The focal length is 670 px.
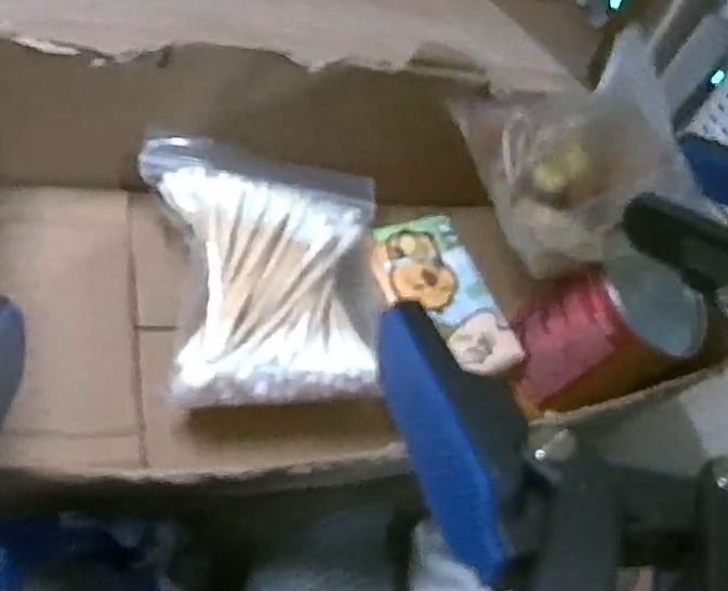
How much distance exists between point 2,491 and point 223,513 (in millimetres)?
63

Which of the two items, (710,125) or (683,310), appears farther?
(710,125)

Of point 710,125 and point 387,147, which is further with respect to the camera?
point 710,125

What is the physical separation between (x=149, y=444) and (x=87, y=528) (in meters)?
0.037

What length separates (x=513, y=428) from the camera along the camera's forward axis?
0.092 meters

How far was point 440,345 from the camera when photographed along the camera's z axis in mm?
110

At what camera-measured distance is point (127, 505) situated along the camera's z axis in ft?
0.483

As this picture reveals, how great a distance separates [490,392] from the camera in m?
0.099

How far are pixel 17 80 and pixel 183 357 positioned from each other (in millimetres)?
94

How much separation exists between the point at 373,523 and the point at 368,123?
133mm

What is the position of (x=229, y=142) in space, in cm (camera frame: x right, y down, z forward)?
(-4.5, -5.1, 21.4)

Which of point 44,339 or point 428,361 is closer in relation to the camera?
point 428,361

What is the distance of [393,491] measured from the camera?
8.10 inches

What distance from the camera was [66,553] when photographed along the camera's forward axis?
144mm

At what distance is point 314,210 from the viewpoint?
213 mm

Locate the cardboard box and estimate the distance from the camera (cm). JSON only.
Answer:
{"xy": [91, 310], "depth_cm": 19.3}

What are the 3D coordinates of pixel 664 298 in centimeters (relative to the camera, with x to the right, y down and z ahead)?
(10.6, 0.6, 21.6)

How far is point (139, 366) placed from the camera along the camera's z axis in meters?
0.193
